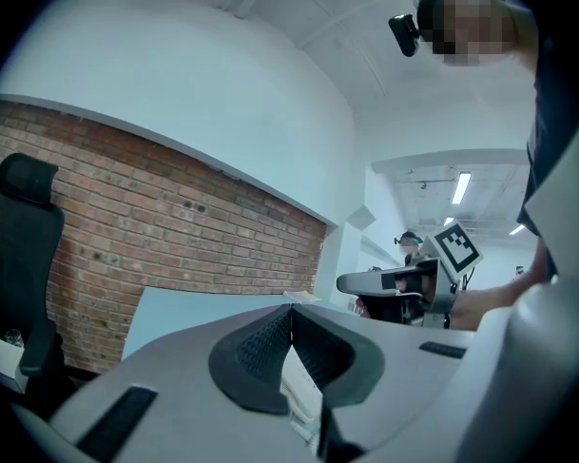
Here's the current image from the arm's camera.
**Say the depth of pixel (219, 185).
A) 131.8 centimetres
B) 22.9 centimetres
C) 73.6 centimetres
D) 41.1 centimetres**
C) 73.6 centimetres

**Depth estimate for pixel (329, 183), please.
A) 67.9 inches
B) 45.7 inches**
B) 45.7 inches

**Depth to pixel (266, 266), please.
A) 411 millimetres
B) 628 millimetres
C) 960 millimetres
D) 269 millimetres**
C) 960 millimetres

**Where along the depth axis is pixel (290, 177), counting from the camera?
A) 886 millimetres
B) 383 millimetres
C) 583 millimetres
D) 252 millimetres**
A) 886 millimetres

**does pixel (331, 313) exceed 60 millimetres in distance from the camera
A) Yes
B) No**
A) Yes

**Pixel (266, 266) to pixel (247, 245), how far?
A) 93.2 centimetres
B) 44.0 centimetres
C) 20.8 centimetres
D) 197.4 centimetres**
C) 20.8 centimetres

